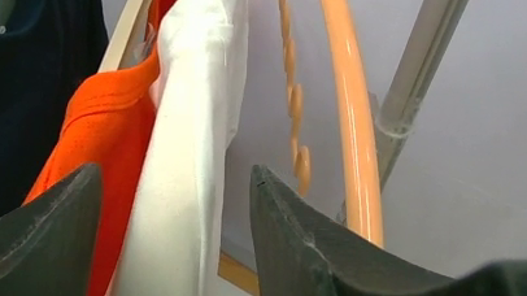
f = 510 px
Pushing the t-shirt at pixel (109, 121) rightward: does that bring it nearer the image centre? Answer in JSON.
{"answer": "yes"}
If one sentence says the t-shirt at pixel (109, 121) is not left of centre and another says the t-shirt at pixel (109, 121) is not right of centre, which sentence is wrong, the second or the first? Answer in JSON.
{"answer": "the first"}
